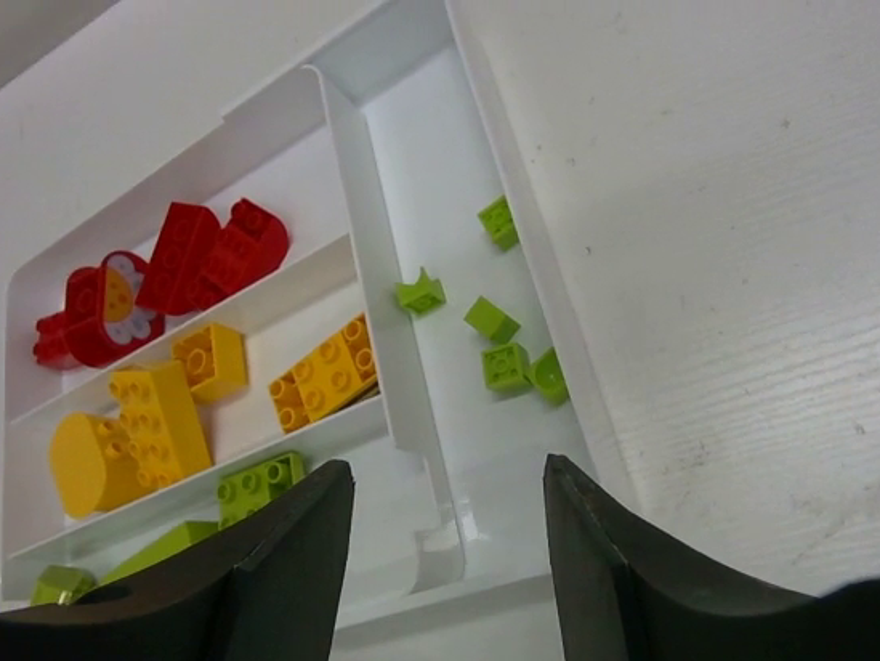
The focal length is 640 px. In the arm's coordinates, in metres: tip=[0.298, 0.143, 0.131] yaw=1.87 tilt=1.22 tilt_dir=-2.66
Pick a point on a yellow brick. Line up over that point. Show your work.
Yellow brick: pixel (157, 408)
Spot straight below the gripper: (587, 513)
Error right in the image ≈ -0.194 m
Error up in the image ≈ 0.057 m
Image right, in the arm's axes = (cos(yaw), sin(yaw)) = (cos(1.87), sin(1.87)) = (-0.295, 0.956)
Image up, in the arm's axes = (-sin(yaw), cos(yaw)) = (-0.956, -0.295)
Move = error right · image right + error up · image up = -0.194 · (-0.295, 0.956) + 0.057 · (-0.956, -0.295) = (0.003, -0.202) m
New position = tip + move = (0.298, 0.143) + (0.003, -0.202) = (0.301, -0.059) m
Distance to move = √(0.003² + (-0.202)²) = 0.202 m
Lined up to begin with (within 0.02 m)? 0.202 ≥ 0.02, so no
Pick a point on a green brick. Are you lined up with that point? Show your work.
Green brick: pixel (486, 316)
Spot straight below the gripper: (587, 513)
Error right in the image ≈ -0.031 m
Error up in the image ≈ 0.080 m
Image right, in the arm's axes = (cos(yaw), sin(yaw)) = (cos(1.87), sin(1.87)) = (-0.295, 0.956)
Image up, in the arm's axes = (-sin(yaw), cos(yaw)) = (-0.956, -0.295)
Move = error right · image right + error up · image up = -0.031 · (-0.295, 0.956) + 0.080 · (-0.956, -0.295) = (-0.067, -0.053) m
New position = tip + move = (0.298, 0.143) + (-0.067, -0.053) = (0.231, 0.090) m
Distance to move = √((-0.067)² + (-0.053)²) = 0.085 m
Lined up (within 0.02 m)? 0.085 ≥ 0.02, so no
